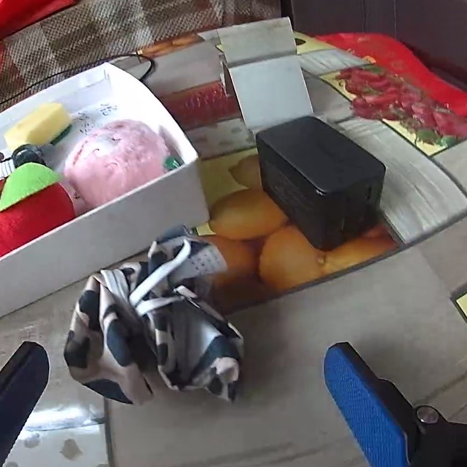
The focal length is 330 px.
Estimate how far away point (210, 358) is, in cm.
10.7
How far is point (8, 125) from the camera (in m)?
0.306
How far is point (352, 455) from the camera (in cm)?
8.7
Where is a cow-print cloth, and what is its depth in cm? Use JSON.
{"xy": [153, 336], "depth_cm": 11.1}
